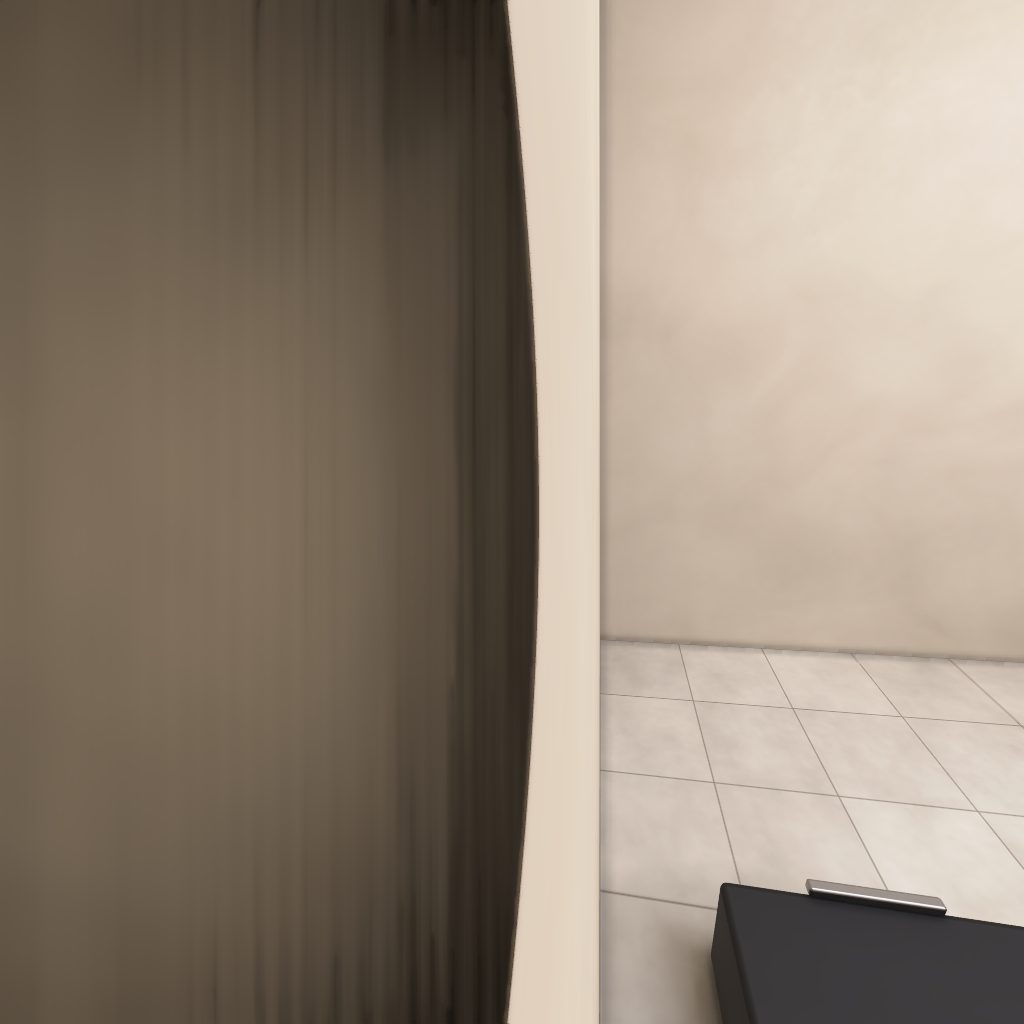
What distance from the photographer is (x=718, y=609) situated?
1672 millimetres

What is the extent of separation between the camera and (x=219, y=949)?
0.07 m

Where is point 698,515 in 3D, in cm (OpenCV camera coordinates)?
(64.9, 1.2, 156.1)

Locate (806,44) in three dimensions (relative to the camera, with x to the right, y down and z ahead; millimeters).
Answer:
(723, -1148, 1102)

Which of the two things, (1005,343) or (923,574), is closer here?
(1005,343)

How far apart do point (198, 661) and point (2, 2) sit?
0.08 meters

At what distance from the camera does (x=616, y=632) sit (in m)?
1.79

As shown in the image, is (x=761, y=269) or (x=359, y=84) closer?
(x=359, y=84)

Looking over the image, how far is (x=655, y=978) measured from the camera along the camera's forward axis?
2.772 ft

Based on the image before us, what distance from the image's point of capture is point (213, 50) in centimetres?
7.4

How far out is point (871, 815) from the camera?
1.10 metres

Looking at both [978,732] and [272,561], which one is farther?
[978,732]

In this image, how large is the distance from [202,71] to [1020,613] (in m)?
2.27

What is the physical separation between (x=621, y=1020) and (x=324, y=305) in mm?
1199

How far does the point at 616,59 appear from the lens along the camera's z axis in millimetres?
1176

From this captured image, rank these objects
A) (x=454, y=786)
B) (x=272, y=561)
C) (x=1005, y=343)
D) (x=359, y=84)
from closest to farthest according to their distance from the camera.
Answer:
(x=272, y=561) < (x=359, y=84) < (x=454, y=786) < (x=1005, y=343)

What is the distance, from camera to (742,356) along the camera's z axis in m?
1.36

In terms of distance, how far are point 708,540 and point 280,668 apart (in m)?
1.67

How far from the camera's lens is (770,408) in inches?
55.17

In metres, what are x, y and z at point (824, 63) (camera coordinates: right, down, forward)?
(0.771, -1.107, 1.108)

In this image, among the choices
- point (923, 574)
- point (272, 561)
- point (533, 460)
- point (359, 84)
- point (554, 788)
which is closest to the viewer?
point (554, 788)

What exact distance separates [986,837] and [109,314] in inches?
66.56

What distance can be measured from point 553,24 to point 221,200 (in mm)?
75
